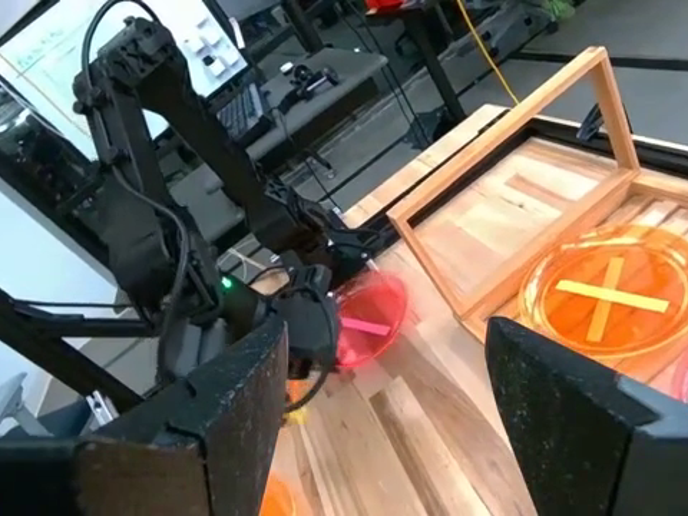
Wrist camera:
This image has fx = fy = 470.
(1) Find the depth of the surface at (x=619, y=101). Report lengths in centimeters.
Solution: 45.2 cm
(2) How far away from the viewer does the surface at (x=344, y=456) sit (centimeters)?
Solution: 47.3 cm
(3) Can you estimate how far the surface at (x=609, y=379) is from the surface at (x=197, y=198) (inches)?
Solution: 48.9 in
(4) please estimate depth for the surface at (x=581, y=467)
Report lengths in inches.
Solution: 2.7 in
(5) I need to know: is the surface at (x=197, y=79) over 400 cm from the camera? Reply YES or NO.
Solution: NO
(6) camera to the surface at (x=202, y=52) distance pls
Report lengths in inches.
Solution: 111.5 in
